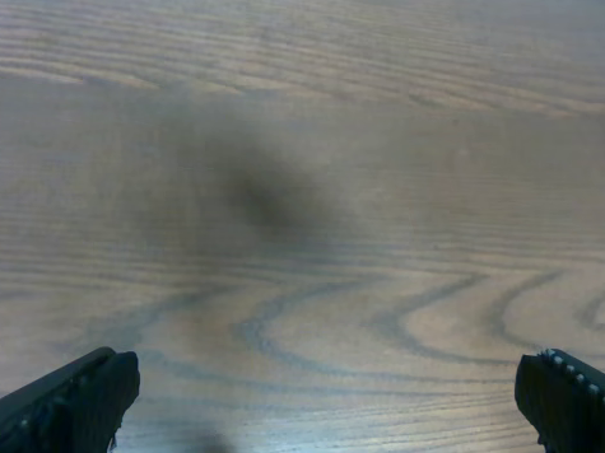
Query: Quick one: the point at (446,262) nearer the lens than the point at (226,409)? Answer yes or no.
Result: No.
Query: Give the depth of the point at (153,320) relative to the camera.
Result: About 30.5 centimeters.
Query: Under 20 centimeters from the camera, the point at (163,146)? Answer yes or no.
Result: No.
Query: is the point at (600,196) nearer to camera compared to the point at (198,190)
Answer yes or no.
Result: No.
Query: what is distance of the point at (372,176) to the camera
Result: About 37.5 centimeters.
